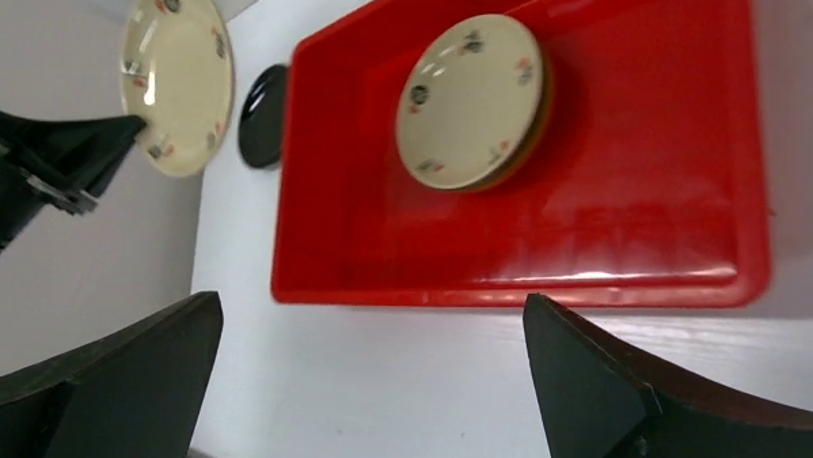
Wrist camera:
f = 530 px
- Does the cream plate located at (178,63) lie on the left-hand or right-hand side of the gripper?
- Left.
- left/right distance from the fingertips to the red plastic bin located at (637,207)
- Right by 7.1 inches.
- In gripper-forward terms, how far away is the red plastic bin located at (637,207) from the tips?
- Approximately 7.0 inches.
